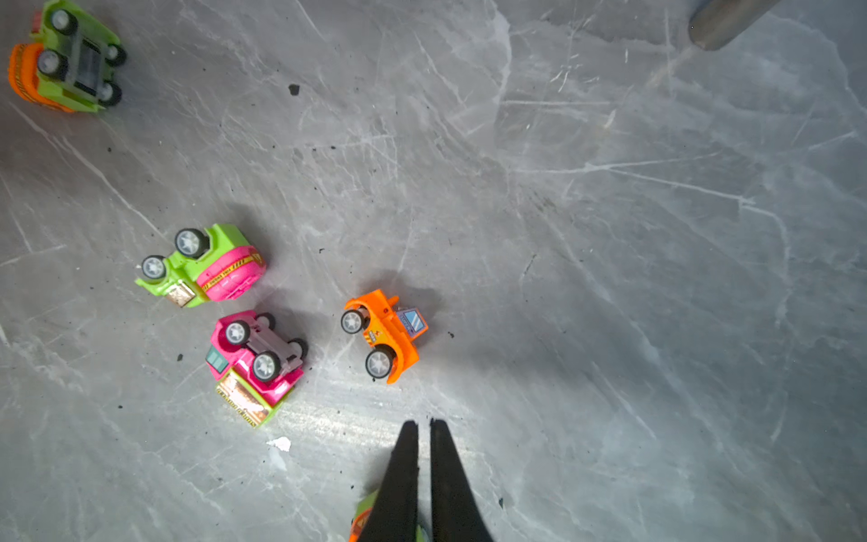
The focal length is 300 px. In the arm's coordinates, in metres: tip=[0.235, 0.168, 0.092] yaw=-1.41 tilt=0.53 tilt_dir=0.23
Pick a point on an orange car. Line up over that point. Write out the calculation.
Orange car: pixel (384, 333)
Going straight down, the gripper lands at: (425, 365)
Error right in the image ≈ -0.019 m
Error up in the image ≈ 0.021 m
Image right, in the arm's axes = (cos(yaw), sin(yaw)) = (cos(-1.41), sin(-1.41)) = (0.160, -0.987)
Image up, in the arm's axes = (-sin(yaw), cos(yaw)) = (0.987, 0.160)
Move = error right × image right + error up × image up = -0.019 × (0.160, -0.987) + 0.021 × (0.987, 0.160) = (0.018, 0.022) m
New position = tip + move = (0.235, 0.168) + (0.018, 0.022) = (0.253, 0.190) m
Distance to move = √(0.018² + 0.022²) = 0.028 m
Lined up before moving (within 0.02 m)? 0.028 ≥ 0.02, so no
